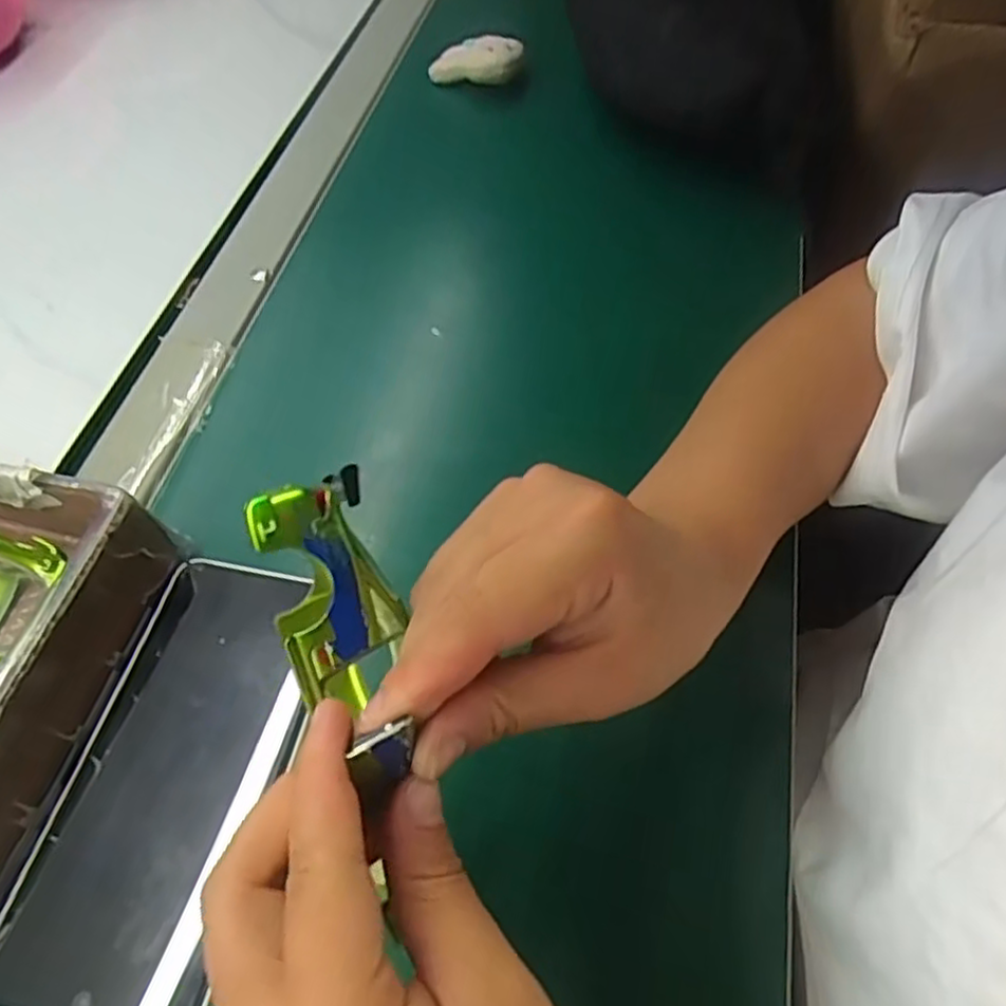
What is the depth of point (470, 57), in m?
0.518
